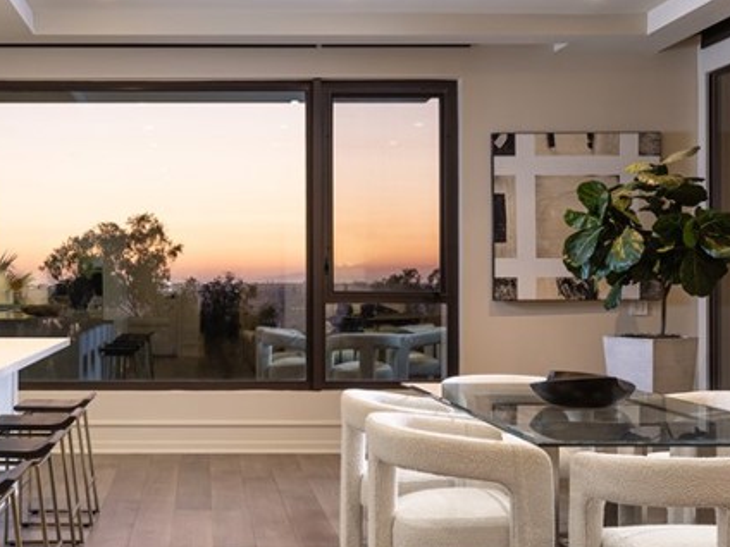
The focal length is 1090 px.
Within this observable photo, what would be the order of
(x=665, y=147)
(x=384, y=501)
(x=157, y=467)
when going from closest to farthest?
(x=384, y=501) → (x=157, y=467) → (x=665, y=147)

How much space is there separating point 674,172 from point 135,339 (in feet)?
12.7

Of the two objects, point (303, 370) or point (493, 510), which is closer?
point (493, 510)

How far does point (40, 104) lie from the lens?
7332 mm

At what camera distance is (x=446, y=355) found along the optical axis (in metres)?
7.76

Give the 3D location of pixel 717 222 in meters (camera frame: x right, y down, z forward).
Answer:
(1.89, -0.28, 6.45)

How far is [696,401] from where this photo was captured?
15.5ft

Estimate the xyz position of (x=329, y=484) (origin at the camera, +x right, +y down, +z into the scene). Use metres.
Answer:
(-0.22, 1.22, 6.41)

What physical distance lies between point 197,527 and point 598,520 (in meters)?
2.34

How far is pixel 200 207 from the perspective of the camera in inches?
297

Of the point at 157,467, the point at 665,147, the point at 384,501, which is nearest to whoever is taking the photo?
the point at 384,501

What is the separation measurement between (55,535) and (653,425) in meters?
2.53

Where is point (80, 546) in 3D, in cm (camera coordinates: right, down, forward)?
(-124, 120, 465)

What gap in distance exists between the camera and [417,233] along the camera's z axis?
776cm

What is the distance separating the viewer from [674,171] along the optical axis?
26.2 feet

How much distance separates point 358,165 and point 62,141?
81.3 inches

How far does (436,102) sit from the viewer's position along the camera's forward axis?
308 inches

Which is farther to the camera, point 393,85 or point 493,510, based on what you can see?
point 393,85

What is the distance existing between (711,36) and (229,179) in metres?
3.34

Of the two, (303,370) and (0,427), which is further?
(303,370)

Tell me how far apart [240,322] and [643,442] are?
14.6ft

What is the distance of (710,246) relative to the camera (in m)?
6.45

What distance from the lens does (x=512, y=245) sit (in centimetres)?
780
